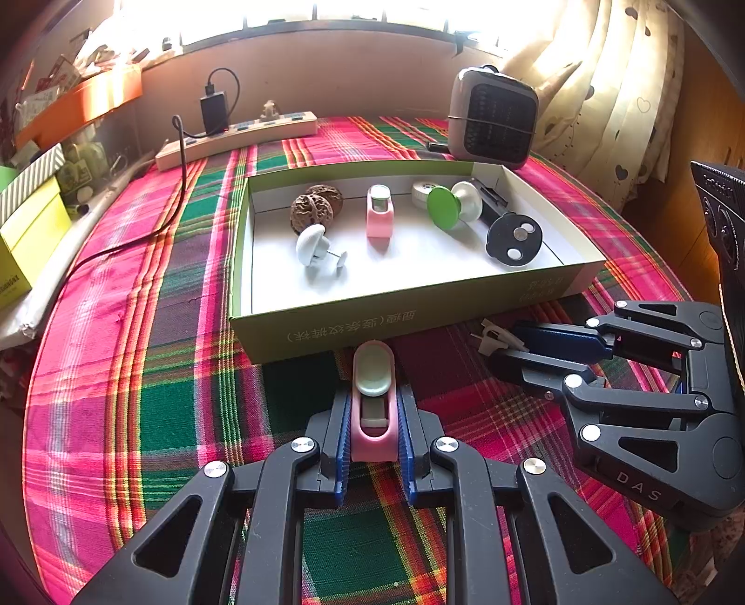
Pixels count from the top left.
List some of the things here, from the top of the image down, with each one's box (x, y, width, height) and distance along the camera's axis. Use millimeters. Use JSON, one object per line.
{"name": "gray portable heater", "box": [448, 65, 90, 104], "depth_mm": 258}
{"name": "black power adapter", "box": [200, 82, 29, 53], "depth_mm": 279}
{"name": "white power strip", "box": [156, 112, 162, 59], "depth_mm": 320}
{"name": "black round suction mount", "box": [478, 185, 64, 82], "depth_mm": 181}
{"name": "green round knob", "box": [427, 186, 34, 44], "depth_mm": 197}

